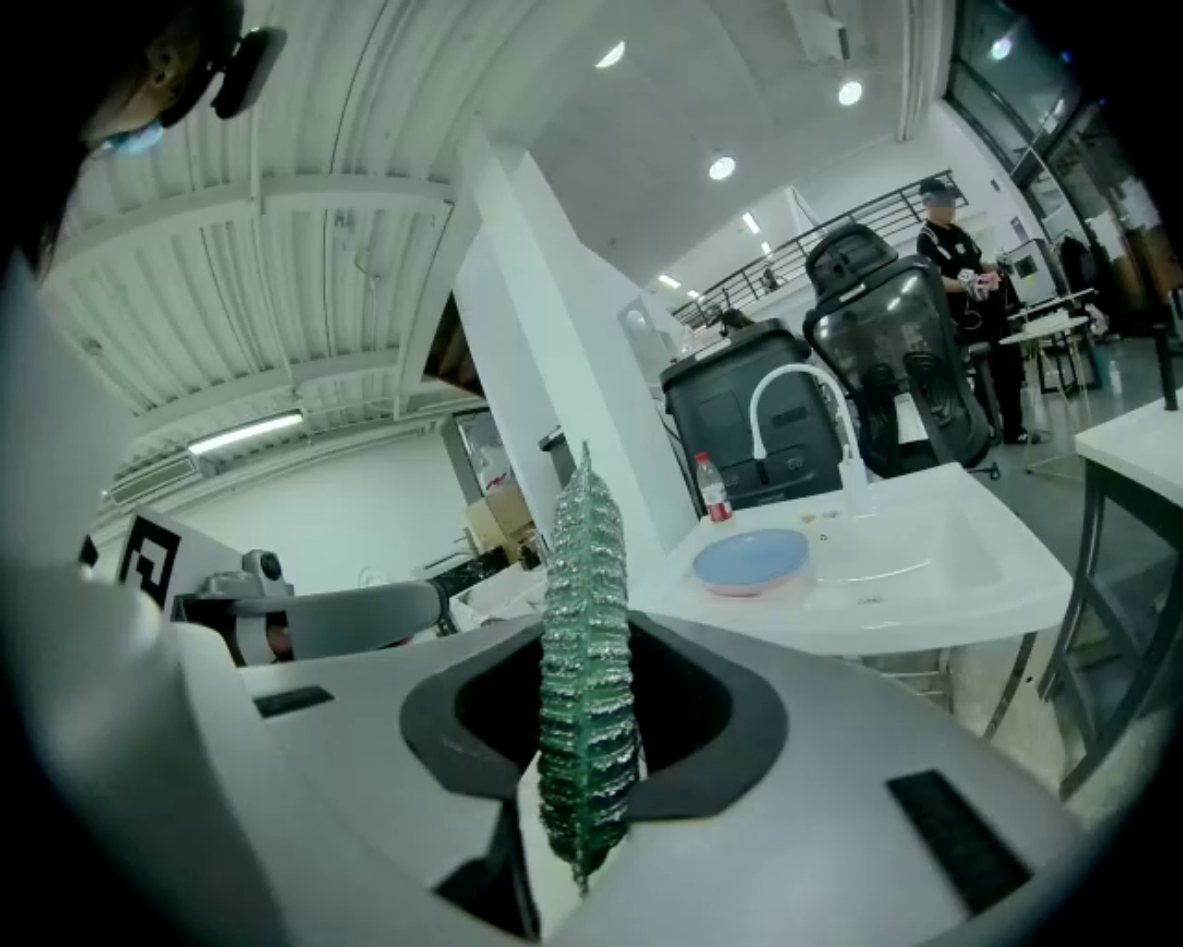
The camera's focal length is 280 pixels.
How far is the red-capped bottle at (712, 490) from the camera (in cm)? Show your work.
Real span ≈ 19.6 cm
Opposite edges: (700, 453), (723, 521)
Span in pixels = √((723 - 700)² + (521 - 453)²) = 72 px
Distance from the camera = focal length · real span / span in pixels = 280 · 19.6 / 72 = 76.2 cm
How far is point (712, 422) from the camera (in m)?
0.97
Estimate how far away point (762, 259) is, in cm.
429.6
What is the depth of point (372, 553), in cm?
289.0
